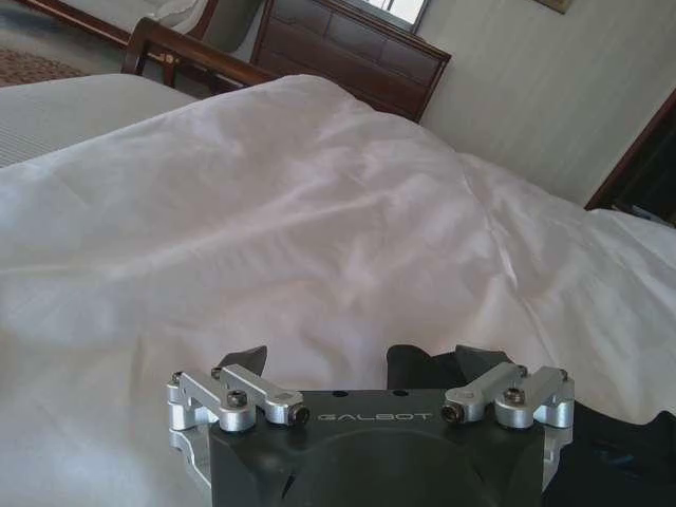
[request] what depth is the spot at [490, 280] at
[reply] 48.8 centimetres
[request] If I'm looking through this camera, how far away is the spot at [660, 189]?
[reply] 296.5 centimetres
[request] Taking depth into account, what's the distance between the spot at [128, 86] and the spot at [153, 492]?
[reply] 119.2 centimetres
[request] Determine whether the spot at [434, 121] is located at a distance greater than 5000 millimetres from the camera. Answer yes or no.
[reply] no
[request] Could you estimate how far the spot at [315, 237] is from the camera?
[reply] 39.4 centimetres
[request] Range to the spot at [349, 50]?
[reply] 255.1 centimetres
